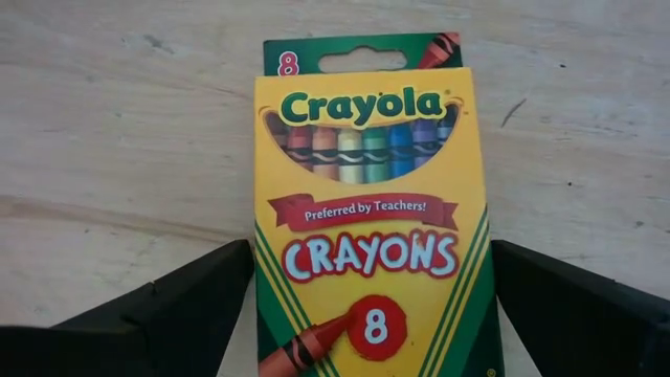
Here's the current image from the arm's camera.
Lining the jaws up with the Crayola crayon pack @ (375, 292) requires a translation of 1 mm to the right and 5 mm down.
In this image, the depth of the Crayola crayon pack @ (375, 292) is roughly 98 mm.
